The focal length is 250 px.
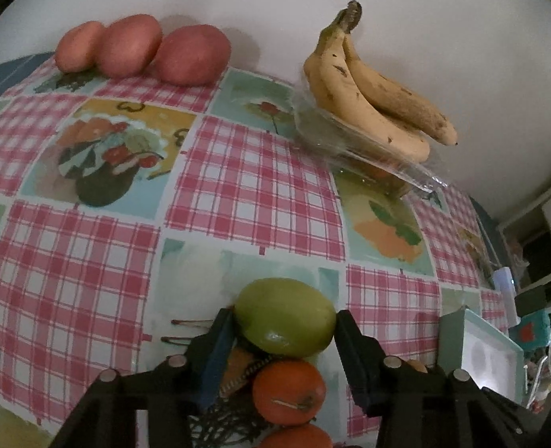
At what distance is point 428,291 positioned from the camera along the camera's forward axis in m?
0.19

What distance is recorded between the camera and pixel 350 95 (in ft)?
0.54

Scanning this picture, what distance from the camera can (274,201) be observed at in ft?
0.56

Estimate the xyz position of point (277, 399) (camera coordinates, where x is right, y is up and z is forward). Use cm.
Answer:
(0.1, -7.4, 8.5)

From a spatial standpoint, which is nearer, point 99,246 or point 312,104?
point 99,246

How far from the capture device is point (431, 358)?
161 millimetres

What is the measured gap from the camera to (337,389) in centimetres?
12.3

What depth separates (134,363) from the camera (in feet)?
0.30

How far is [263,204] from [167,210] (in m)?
0.06

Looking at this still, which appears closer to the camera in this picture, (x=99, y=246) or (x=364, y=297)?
(x=99, y=246)

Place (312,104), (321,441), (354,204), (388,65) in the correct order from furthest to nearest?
(388,65) → (354,204) → (312,104) → (321,441)

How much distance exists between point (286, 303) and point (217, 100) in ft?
0.69

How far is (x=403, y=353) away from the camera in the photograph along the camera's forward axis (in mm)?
154

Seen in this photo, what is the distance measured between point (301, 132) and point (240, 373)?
0.618 ft

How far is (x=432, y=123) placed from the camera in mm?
215

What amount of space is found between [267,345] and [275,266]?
0.182 ft

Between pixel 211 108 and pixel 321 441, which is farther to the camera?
pixel 211 108

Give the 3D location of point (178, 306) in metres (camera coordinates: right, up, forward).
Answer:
(-0.051, -0.042, 0.116)

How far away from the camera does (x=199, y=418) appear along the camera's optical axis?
0.09 metres

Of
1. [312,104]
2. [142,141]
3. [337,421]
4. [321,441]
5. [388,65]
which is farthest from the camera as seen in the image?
[388,65]

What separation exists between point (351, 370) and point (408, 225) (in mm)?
198

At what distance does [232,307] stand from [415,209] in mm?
244

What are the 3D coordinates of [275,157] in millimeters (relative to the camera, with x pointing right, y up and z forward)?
(0, 56, 201)
